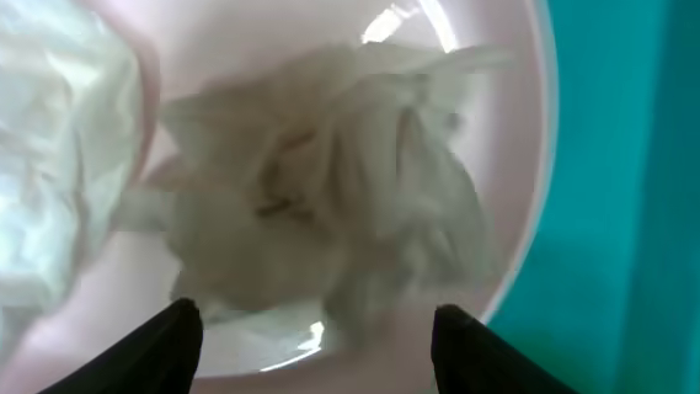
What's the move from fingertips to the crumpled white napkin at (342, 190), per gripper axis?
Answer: 0.008 meters right, 0.019 meters up, 0.030 meters forward
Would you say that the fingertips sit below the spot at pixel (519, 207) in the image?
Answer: yes
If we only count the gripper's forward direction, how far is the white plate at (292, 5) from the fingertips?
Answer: 0.046 meters
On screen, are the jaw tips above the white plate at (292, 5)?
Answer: no
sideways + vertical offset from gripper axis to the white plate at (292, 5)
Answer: 0.006 meters left, 0.067 meters up
